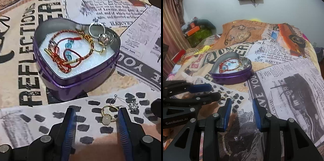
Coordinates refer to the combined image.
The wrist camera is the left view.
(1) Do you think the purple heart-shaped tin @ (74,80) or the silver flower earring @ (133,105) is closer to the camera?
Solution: purple heart-shaped tin
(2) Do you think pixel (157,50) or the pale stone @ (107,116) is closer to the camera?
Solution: pale stone @ (107,116)
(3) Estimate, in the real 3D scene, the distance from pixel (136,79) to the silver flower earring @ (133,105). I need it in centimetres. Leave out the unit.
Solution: 3.6
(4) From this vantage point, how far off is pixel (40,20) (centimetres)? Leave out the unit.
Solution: 20.7
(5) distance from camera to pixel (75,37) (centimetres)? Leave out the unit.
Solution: 16.7
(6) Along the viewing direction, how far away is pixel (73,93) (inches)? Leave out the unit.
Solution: 5.5
